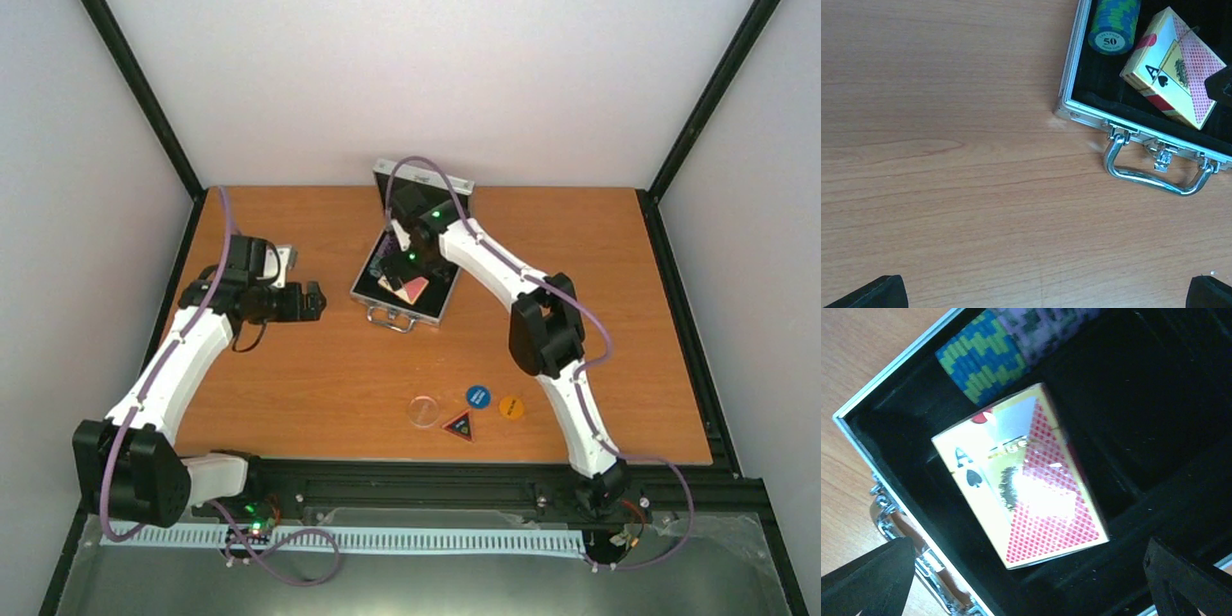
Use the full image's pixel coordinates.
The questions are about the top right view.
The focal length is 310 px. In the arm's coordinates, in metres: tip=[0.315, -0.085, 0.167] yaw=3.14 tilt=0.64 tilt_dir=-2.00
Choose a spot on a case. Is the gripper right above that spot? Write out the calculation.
Case: pixel (1067, 83)
Going straight down, the gripper lands at: (988, 253)
Error right in the image ≈ 0.056 m
Error up in the image ≈ 0.134 m
Image right, in the arm's axes = (cos(yaw), sin(yaw)) = (cos(3.14), sin(3.14)) = (-1.000, 0.002)
Image up, in the arm's axes = (-sin(yaw), cos(yaw)) = (-0.002, -1.000)
Move = error right × image right + error up × image up = 0.056 × (-1.000, 0.002) + 0.134 × (-0.002, -1.000) = (-0.056, -0.134) m
Target = tip + move = (0.315, -0.085) + (-0.056, -0.134) = (0.259, -0.219) m
Distance to move = √((-0.056)² + (-0.134)²) = 0.145 m
Lined up (within 0.02 m)? 0.145 ≥ 0.02, so no
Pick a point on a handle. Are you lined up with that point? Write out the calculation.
Handle: pixel (1181, 189)
Going straight down, the gripper lands at: (988, 253)
Error right in the image ≈ 0.177 m
Error up in the image ≈ 0.054 m
Image right, in the arm's axes = (cos(yaw), sin(yaw)) = (cos(3.14), sin(3.14)) = (-1.000, 0.002)
Image up, in the arm's axes = (-sin(yaw), cos(yaw)) = (-0.002, -1.000)
Move = error right × image right + error up × image up = 0.177 × (-1.000, 0.002) + 0.054 × (-0.002, -1.000) = (-0.177, -0.054) m
Target = tip + move = (0.315, -0.085) + (-0.177, -0.054) = (0.138, -0.139) m
Distance to move = √((-0.177)² + (-0.054)²) = 0.185 m
Lined up (within 0.02 m)? 0.185 ≥ 0.02, so no
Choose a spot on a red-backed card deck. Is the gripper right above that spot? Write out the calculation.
Red-backed card deck: pixel (1173, 68)
Going straight down, the gripper lands at: (988, 253)
Error right in the image ≈ 0.150 m
Error up in the image ≈ 0.155 m
Image right, in the arm's axes = (cos(yaw), sin(yaw)) = (cos(3.14), sin(3.14)) = (-1.000, 0.002)
Image up, in the arm's axes = (-sin(yaw), cos(yaw)) = (-0.002, -1.000)
Move = error right × image right + error up × image up = 0.150 × (-1.000, 0.002) + 0.155 × (-0.002, -1.000) = (-0.150, -0.155) m
Target = tip + move = (0.315, -0.085) + (-0.150, -0.155) = (0.165, -0.240) m
Distance to move = √((-0.150)² + (-0.155)²) = 0.216 m
Lined up (within 0.02 m)? 0.216 ≥ 0.02, so no
